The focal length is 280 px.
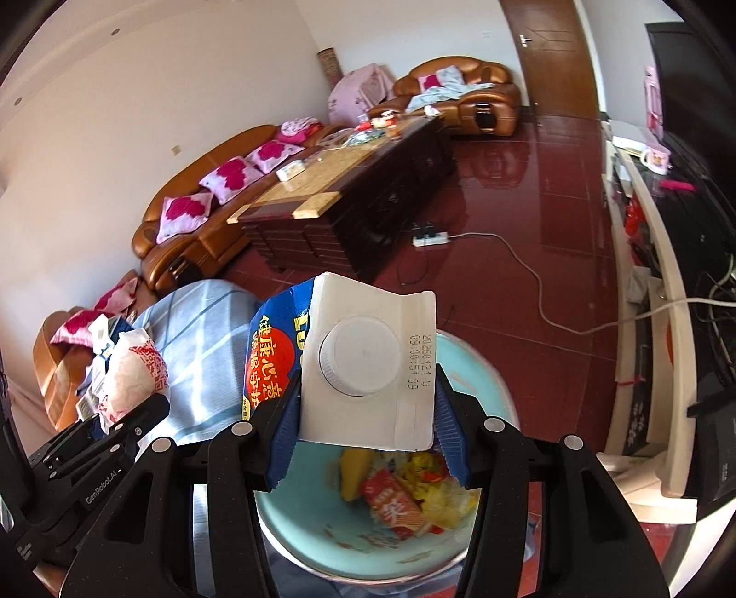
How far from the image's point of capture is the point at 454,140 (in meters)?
2.212

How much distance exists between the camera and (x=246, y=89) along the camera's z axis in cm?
243.7

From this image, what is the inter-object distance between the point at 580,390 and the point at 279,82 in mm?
4067

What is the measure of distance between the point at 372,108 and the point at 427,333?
333.0 centimetres

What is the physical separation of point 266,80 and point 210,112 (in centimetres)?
88.7

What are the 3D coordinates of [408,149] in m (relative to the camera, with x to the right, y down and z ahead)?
(0.231, -0.790, 1.309)

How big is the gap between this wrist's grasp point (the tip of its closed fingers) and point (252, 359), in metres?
0.056

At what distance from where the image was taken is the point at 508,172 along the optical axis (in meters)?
1.548

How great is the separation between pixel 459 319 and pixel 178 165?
289.0 centimetres

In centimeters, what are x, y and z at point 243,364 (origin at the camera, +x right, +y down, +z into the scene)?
(-12.5, 6.4, 27.1)

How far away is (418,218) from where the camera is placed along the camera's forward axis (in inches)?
57.87

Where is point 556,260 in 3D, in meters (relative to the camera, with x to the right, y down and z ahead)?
(0.786, -0.171, 0.958)

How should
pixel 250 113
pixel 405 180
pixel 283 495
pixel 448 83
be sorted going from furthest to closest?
pixel 250 113
pixel 448 83
pixel 405 180
pixel 283 495

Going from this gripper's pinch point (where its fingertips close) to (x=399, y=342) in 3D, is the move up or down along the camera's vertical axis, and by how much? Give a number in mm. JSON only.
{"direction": "up", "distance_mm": 22}

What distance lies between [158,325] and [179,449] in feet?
1.691

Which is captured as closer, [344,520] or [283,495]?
[283,495]

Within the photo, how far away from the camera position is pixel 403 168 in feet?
4.264

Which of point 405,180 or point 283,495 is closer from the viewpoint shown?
point 283,495

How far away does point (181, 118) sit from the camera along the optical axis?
80.04 inches

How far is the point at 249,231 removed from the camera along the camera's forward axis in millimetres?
1444

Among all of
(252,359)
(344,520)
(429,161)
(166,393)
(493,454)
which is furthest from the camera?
(429,161)

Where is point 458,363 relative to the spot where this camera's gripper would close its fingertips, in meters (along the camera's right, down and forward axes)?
(0.079, 0.015, 0.100)

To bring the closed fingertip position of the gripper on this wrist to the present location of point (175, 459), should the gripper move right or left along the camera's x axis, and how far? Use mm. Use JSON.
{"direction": "left", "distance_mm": 52}

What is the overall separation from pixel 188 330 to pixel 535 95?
3750 mm

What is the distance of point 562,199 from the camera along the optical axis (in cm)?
119.3

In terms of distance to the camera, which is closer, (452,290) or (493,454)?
(493,454)

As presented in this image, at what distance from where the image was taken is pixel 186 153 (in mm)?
2190
